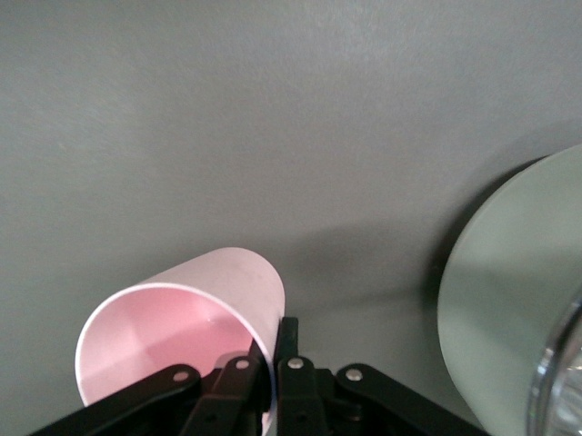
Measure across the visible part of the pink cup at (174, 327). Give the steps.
Real size ≈ 7.3 cm
Edge pixels: (91, 314), (275, 344)
Apparent size = sqrt((275 - 91)^2 + (344 - 314)^2) = 186 px
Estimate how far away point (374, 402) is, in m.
0.097
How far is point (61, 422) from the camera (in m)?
0.091
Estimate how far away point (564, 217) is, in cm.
18.3
